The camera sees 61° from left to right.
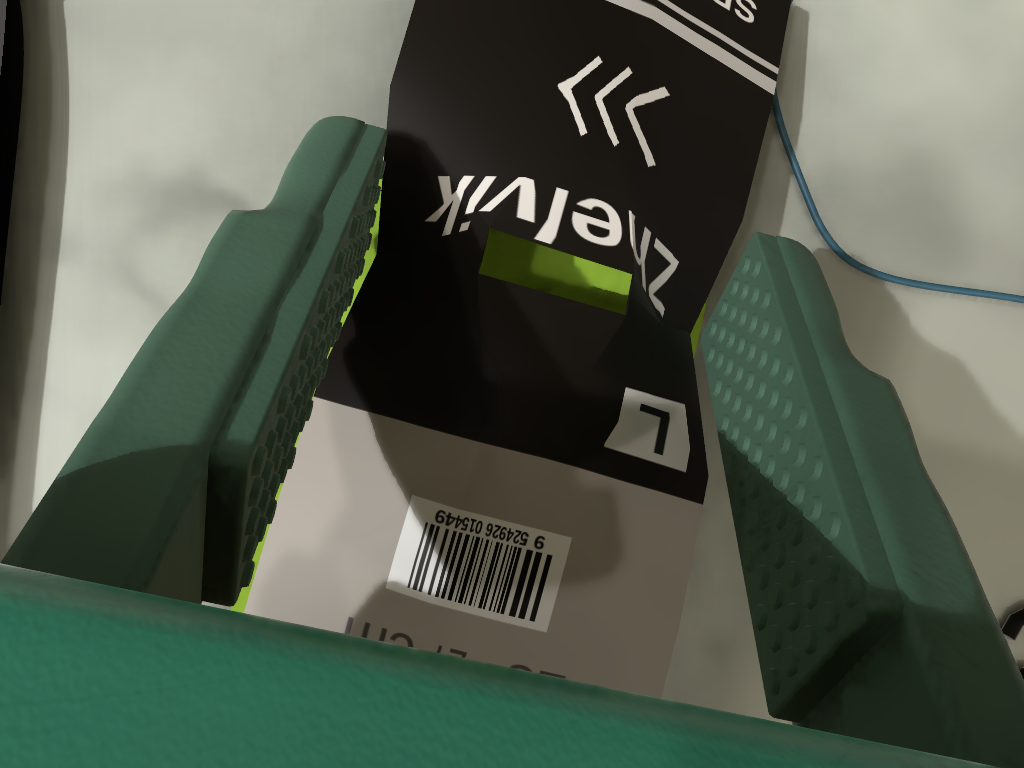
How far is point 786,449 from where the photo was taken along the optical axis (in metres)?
0.10

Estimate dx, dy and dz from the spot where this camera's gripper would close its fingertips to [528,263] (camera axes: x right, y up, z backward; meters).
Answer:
(-0.005, -0.007, -0.009)

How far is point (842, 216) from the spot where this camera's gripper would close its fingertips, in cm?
6.4

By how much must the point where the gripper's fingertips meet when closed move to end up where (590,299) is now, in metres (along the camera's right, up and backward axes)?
(0.007, -0.013, -0.010)

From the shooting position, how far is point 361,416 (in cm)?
13.0

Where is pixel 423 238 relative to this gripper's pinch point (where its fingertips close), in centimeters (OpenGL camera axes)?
(-2.1, -0.5, 0.9)

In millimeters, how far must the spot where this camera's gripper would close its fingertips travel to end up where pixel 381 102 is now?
43

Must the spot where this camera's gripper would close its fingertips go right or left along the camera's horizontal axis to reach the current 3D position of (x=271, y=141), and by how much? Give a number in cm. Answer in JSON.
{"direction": "left", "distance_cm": 5.1}

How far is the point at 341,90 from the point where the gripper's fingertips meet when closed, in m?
0.05

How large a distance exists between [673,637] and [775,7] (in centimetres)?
11.2

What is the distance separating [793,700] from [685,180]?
0.08 metres

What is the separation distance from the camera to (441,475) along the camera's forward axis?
126 millimetres

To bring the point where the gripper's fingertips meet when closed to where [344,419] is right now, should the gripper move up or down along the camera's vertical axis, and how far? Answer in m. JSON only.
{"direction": "down", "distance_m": 0.033}

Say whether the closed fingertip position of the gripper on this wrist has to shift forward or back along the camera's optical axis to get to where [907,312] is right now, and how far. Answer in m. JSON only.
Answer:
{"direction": "forward", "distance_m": 0.028}

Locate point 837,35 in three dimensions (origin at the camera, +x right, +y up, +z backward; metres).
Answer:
(0.064, 0.069, -0.170)

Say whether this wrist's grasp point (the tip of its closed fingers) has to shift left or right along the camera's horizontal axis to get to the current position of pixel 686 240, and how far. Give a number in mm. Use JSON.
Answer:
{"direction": "right", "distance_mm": 21}

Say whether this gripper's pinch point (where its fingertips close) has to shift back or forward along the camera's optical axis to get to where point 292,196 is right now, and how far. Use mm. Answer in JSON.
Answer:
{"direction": "back", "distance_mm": 38}

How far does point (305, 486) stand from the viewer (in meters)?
0.13

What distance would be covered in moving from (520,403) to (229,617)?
79 mm

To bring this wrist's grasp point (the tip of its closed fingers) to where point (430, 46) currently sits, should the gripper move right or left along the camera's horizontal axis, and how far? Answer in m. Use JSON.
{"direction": "left", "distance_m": 0.020}
